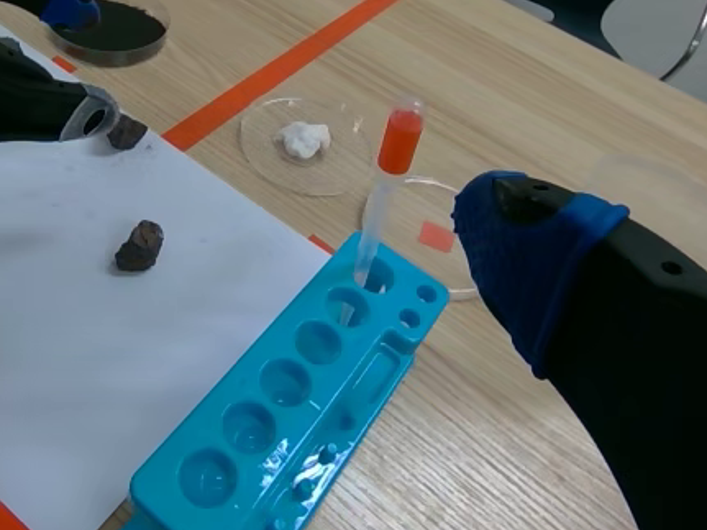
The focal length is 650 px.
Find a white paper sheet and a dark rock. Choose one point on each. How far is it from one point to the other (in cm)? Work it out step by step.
White paper sheet: at (56, 368), depth ≈ 29.3 cm
Dark rock: at (140, 250), depth ≈ 32.7 cm
Offset across the image ≈ 6.0 cm
Depth offset = 32.7 − 29.3 = 3.4 cm
Straight-line distance = √(offset across the image² + depth offset²) = √(6.0² + 3.4²) = 6.9 cm
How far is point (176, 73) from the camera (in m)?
0.45
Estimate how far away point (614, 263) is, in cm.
8.1
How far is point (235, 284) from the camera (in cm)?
34.3
